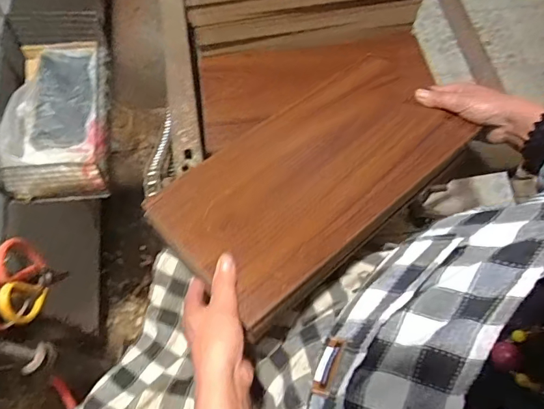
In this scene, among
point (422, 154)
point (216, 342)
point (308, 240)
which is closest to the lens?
point (216, 342)

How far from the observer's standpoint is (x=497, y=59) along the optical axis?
6.125 ft

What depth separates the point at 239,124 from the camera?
0.686 metres

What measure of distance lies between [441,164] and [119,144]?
119.4cm

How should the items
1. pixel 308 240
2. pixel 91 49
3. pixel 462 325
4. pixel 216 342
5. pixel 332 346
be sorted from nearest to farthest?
pixel 462 325
pixel 332 346
pixel 216 342
pixel 308 240
pixel 91 49

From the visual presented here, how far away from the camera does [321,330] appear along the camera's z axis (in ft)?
1.625

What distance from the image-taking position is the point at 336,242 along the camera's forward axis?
45.2 cm

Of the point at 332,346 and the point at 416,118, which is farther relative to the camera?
the point at 416,118

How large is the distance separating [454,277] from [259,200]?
0.245 meters

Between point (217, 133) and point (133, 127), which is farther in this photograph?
point (133, 127)

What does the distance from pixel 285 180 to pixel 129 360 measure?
306 mm

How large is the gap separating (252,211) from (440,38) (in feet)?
5.929

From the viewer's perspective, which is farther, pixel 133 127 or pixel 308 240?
pixel 133 127

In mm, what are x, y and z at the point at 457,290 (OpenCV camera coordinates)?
(122, 57, 284)

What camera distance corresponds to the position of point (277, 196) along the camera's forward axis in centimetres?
49.3

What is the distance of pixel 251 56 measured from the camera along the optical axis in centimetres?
74.3

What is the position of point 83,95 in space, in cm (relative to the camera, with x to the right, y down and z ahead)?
(-27.7, -16.0, 63.2)

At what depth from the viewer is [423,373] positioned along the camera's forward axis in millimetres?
252

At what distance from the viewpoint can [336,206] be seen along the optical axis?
1.591 ft

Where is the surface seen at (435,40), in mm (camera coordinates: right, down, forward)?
(738, -738, 1936)

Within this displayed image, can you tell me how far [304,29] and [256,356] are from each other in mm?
549

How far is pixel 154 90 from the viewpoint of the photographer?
1777 mm

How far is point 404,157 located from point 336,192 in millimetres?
100
